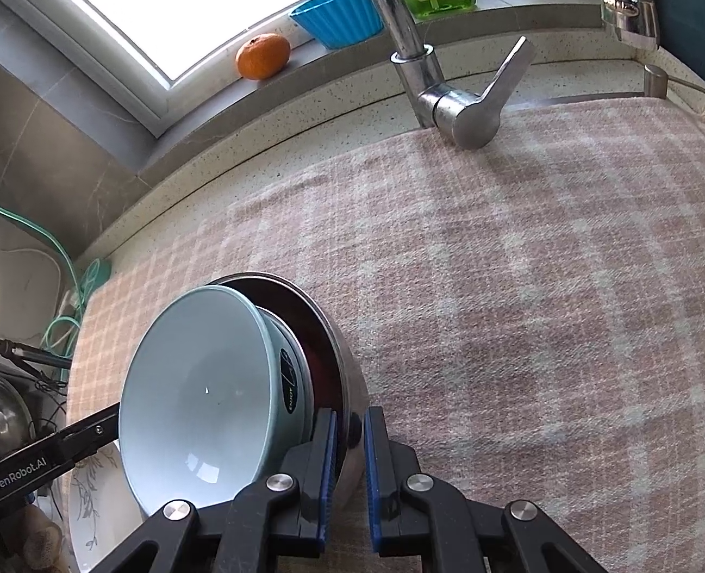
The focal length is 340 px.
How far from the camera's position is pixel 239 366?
0.132m

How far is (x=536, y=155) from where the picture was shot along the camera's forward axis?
21.1cm

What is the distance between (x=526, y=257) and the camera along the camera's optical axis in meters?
0.181

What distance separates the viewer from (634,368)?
127 mm

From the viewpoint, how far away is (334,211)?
10.47 inches

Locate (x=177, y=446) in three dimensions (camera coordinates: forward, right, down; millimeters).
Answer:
(128, -83, 73)

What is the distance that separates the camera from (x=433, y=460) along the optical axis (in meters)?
0.152

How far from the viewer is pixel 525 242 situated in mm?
186

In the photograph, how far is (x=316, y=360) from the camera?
13.0cm

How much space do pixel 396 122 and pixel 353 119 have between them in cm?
6.7

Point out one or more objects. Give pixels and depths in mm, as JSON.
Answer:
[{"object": "blue bowl", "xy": [200, 393], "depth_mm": 139}]

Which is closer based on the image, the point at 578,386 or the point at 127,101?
the point at 578,386

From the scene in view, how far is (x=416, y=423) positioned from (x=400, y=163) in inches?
7.88

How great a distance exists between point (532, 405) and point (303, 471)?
0.124m

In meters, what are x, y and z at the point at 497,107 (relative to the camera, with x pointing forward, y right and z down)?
(0.202, 0.103, -0.133)

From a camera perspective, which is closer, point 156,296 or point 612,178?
point 612,178

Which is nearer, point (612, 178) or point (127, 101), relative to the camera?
point (612, 178)

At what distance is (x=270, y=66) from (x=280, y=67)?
15 mm
